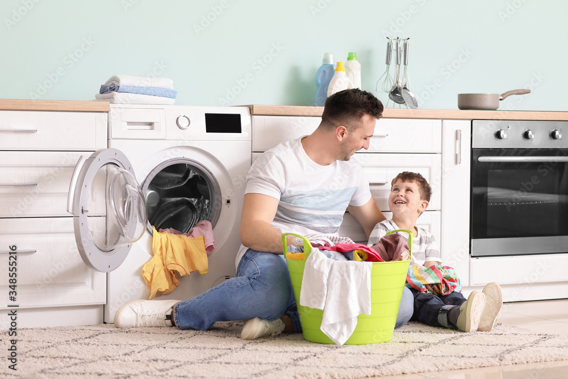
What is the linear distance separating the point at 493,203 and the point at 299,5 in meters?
1.39

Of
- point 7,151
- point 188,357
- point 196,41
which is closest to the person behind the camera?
point 188,357

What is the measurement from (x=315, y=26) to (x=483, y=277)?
4.95 feet

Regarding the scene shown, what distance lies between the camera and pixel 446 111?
2629 mm

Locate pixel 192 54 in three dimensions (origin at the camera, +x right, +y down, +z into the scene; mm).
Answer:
(-448, -665, 2879)

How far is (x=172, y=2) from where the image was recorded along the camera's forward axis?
2.84 m

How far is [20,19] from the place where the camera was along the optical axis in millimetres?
2646

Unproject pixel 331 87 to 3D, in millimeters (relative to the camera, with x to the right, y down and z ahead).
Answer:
(225, -476, 2738)

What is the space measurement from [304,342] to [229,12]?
1748mm

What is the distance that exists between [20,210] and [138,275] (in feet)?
1.63

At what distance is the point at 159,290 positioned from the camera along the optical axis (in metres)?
2.30

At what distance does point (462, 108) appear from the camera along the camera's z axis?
2.85 meters

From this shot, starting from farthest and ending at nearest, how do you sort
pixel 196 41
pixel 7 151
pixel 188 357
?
pixel 196 41 > pixel 7 151 > pixel 188 357

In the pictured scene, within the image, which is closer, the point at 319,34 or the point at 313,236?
the point at 313,236

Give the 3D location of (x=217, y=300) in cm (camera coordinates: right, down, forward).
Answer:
(-22, 38, 199)

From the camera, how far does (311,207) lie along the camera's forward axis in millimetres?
2258

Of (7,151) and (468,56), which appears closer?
(7,151)

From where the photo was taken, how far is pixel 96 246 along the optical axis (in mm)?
2084

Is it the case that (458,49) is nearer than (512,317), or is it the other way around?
(512,317)

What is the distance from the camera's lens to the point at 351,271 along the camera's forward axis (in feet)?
5.84

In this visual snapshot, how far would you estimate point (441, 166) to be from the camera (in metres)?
2.66

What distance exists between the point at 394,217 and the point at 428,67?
117 cm

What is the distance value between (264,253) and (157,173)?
0.58 metres
